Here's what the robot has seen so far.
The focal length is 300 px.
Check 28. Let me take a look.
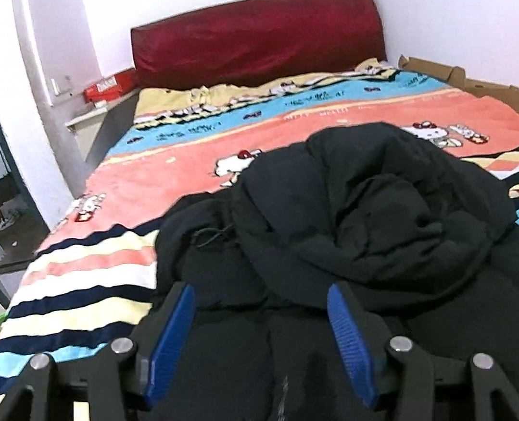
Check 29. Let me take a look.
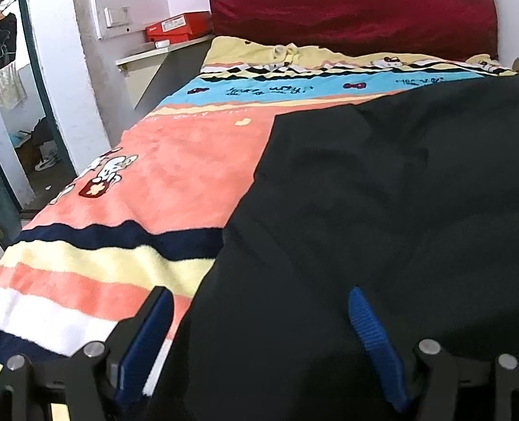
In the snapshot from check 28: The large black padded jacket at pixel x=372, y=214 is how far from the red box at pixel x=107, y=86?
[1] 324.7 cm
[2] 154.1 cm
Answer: 2
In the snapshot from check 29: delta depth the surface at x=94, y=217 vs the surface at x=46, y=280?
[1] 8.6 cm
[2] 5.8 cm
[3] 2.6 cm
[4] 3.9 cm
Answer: 1
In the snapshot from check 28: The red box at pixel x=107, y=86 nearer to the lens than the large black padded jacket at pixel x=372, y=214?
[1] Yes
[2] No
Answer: 2
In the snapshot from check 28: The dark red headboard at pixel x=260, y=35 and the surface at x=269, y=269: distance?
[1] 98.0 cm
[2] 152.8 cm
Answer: 2
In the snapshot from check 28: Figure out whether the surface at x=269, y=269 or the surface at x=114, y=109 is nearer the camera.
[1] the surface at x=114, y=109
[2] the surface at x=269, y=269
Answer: 2
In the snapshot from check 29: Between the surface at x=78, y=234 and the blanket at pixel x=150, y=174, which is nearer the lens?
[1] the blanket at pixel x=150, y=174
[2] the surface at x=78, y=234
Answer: 2
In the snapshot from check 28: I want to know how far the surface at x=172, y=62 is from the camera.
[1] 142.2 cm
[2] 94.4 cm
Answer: 1
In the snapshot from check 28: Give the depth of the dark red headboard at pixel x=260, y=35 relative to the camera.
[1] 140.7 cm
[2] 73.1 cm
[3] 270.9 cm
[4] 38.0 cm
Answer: 1
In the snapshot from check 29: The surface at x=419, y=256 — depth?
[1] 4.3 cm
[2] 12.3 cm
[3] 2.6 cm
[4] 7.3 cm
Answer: 2
